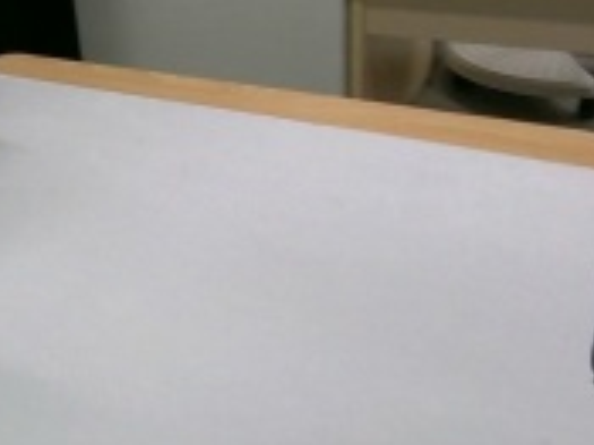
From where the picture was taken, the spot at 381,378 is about 12.1 inches away.
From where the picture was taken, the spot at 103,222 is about 16.1 inches away.
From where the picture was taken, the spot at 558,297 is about 13.8 inches away.
